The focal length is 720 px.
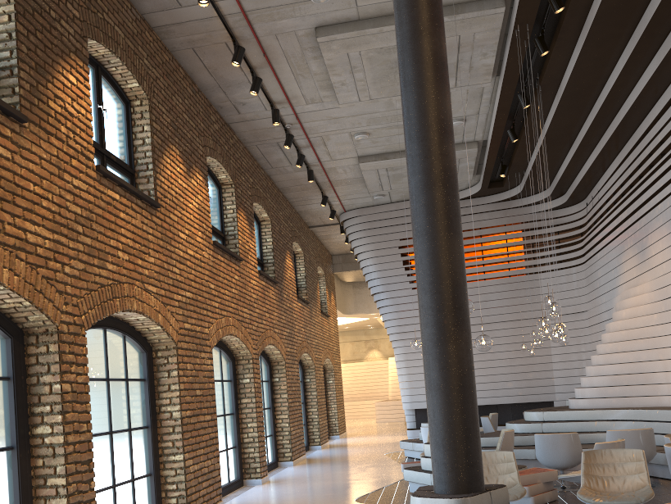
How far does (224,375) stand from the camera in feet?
39.0

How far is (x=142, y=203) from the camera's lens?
8.18m

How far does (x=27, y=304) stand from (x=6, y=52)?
6.71 ft

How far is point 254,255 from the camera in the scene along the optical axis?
1341 centimetres

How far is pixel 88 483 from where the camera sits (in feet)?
19.8

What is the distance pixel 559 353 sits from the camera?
1694 cm

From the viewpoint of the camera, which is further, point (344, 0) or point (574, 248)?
point (574, 248)

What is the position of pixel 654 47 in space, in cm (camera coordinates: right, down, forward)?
(406, -256, 993)

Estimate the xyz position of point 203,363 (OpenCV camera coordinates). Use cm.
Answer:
(-180, 151, 969)

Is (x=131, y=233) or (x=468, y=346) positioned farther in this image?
(x=131, y=233)

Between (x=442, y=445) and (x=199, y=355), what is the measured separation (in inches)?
198

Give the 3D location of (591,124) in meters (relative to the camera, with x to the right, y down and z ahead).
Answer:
(4.21, -2.06, 12.61)

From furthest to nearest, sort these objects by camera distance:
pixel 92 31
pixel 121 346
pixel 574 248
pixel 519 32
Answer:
pixel 574 248 → pixel 519 32 → pixel 121 346 → pixel 92 31

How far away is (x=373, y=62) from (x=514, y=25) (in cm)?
191

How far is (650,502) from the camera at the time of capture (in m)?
8.07

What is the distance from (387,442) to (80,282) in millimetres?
14152

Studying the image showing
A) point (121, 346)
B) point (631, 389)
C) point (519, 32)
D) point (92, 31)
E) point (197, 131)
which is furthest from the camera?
point (631, 389)

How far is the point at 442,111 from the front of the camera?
5661 millimetres

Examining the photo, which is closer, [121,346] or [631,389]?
[121,346]

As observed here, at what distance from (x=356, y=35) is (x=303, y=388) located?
11.1m

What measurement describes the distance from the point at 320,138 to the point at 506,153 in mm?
4148

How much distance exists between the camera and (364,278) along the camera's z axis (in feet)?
101

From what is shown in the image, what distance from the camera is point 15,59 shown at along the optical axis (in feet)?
19.5
